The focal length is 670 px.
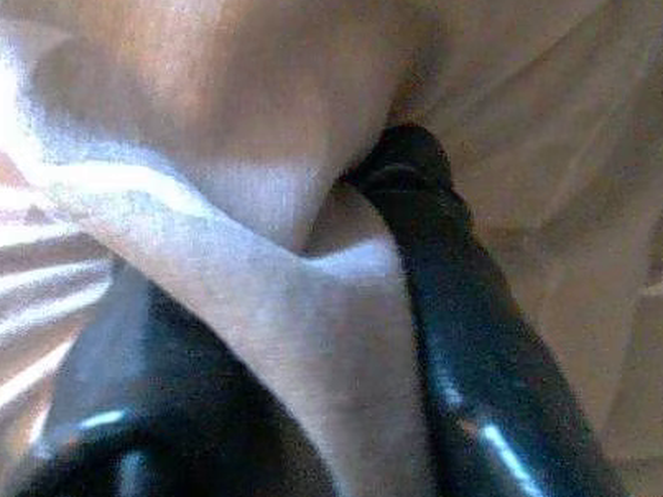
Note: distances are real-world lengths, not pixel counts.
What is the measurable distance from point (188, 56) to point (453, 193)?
3.1 cm

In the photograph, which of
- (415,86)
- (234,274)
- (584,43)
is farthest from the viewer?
(584,43)

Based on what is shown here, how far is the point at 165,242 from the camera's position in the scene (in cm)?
5.3

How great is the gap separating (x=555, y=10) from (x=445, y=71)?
2.3 cm

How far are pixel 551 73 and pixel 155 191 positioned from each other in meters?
0.069

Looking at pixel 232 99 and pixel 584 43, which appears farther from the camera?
pixel 584 43

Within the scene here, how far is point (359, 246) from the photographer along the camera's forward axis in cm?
6.1

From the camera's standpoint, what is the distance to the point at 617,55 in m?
0.107

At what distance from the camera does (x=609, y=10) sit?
4.04 inches

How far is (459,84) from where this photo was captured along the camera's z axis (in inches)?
3.49

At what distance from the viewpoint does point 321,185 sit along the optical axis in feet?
0.207

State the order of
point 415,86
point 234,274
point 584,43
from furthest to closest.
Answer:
point 584,43, point 415,86, point 234,274

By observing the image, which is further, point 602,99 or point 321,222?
point 602,99

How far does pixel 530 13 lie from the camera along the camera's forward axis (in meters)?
0.087

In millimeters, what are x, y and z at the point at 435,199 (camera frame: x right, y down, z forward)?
(10, -5, 68)

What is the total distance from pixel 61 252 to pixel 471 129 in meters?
0.062

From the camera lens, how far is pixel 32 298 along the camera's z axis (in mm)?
85

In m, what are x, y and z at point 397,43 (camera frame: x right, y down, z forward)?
(0.007, -0.021, 0.068)

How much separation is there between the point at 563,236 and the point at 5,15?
0.311 ft

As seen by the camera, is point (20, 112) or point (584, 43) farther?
point (584, 43)

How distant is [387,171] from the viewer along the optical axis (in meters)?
0.069

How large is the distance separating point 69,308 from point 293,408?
42mm

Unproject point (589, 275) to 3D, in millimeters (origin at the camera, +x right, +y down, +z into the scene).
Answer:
(47, 5, 125)
